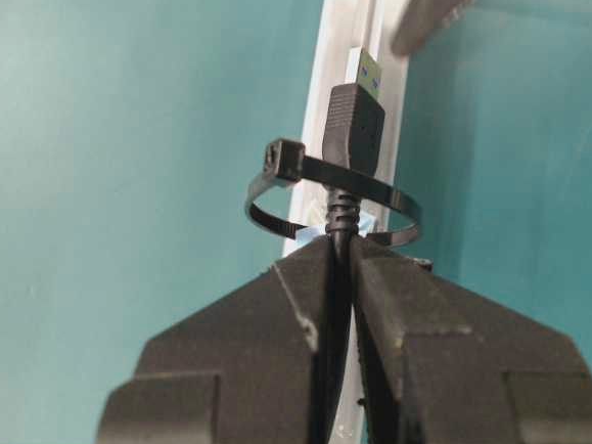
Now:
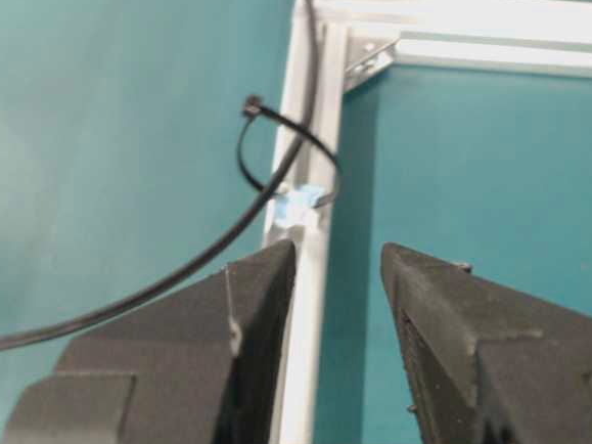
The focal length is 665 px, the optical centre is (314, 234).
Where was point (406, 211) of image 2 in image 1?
[495, 225]
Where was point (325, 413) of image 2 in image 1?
out of view
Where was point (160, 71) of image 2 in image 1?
out of view
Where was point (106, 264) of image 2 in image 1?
[34, 284]
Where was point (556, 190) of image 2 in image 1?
out of view
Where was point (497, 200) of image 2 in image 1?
out of view
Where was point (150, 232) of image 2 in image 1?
[103, 234]
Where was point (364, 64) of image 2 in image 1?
out of view
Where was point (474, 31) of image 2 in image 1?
out of view
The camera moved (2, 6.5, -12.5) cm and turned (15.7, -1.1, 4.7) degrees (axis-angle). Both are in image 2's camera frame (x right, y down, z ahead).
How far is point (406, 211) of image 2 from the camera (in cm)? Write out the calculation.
Same point in image 1: (495, 225)
Lens distortion: small
With the camera's turn undone = (495, 225) rotated by (-15.7, 1.1, -4.7) degrees = (521, 395)
Shift in y = 395 - 211 = 184 px
Pixels from centre = 395 - 234 = 161 px
Depth = (focal length · move down - pixels from centre · move ahead) / shift = (665 · 6.5 - 161 · (-12.5)) / 184 = (4322.5 - (-2012.5)) / 184 = 6335 / 184 = 34.4 cm
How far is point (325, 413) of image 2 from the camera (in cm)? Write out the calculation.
Same point in image 1: out of view, so can't triangulate
Depth ≈ 28.9 cm
